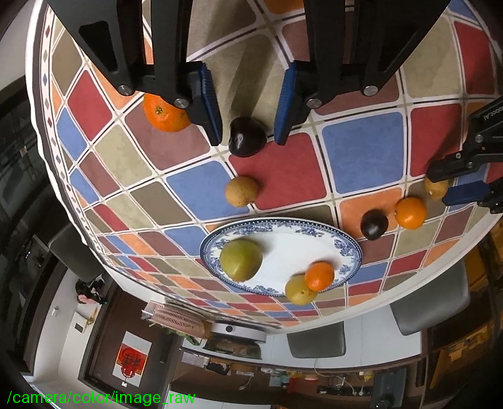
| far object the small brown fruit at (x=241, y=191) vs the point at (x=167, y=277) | point at (x=167, y=277) |
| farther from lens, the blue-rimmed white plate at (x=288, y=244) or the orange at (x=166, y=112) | blue-rimmed white plate |
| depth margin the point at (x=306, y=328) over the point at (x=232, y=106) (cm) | 45.3 |
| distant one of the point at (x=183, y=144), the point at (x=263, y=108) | point at (x=183, y=144) |
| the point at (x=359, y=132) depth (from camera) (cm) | 12.0 |
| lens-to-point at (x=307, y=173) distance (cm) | 15.3 |
